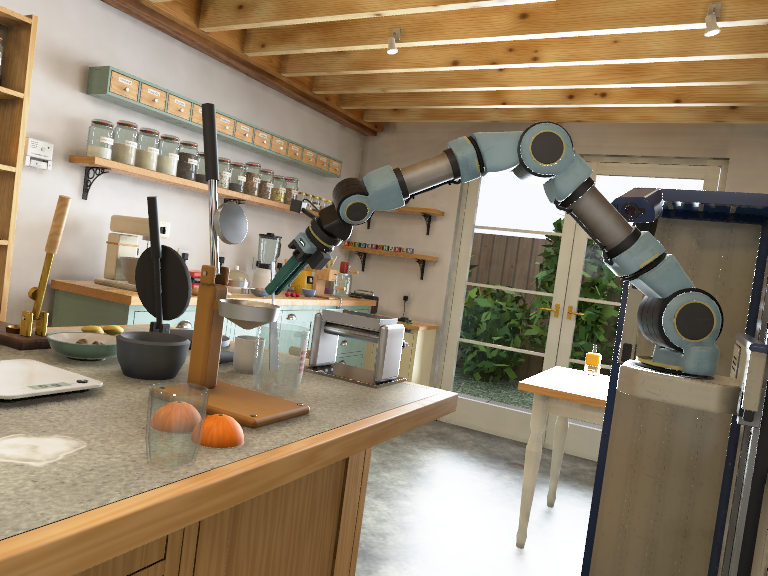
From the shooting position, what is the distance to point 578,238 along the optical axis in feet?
14.013

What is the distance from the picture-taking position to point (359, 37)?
10.074 ft

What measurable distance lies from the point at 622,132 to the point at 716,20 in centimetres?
181.7

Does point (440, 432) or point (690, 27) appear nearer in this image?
point (690, 27)

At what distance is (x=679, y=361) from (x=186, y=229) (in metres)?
2.975

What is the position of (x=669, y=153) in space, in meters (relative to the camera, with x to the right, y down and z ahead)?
(1.901, -0.895, 3.953)

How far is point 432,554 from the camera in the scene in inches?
98.63

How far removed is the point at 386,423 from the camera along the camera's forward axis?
3.477 feet

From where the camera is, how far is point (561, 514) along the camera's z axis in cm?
313.9

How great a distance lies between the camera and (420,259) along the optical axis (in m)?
4.671

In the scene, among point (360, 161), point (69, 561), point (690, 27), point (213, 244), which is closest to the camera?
point (69, 561)

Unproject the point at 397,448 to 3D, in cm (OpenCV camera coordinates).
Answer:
(8.9, 105.5, 390.5)

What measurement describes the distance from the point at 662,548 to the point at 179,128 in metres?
3.027

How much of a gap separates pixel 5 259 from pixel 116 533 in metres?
2.303

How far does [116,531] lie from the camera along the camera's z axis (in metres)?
0.568

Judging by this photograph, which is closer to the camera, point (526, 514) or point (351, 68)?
point (526, 514)

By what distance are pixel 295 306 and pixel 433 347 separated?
145.0 cm

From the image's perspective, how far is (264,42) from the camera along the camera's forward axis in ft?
11.038

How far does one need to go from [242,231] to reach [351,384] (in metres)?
0.456

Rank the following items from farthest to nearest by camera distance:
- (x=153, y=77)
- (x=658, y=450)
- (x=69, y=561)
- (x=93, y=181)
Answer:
(x=153, y=77) → (x=93, y=181) → (x=658, y=450) → (x=69, y=561)

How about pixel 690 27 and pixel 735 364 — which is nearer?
pixel 735 364

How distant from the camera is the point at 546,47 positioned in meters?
2.966

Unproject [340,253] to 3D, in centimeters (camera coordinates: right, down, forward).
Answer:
(-36.5, -28.9, 497.7)
